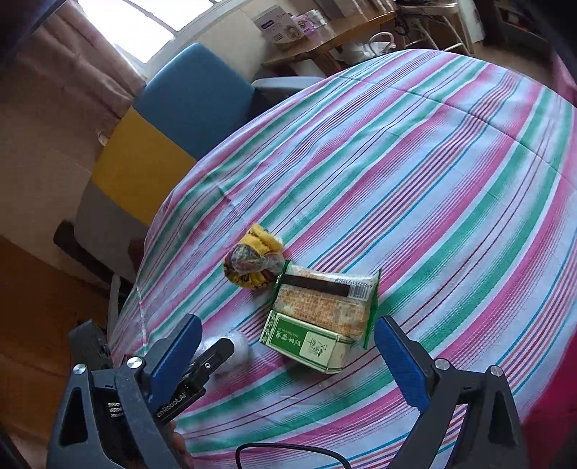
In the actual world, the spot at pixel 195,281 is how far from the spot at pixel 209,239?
About 7.5 centimetres, straight-line.
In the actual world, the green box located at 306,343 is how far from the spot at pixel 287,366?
About 5.1 centimetres, straight-line.
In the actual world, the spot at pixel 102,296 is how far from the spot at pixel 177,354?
About 172.5 centimetres, straight-line.
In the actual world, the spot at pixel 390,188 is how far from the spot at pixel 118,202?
About 102.9 centimetres, straight-line.
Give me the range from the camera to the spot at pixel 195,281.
Around 33.5 centimetres.
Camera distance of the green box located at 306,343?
Maybe 15.6 centimetres.
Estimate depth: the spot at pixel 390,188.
Maybe 20.0 centimetres.
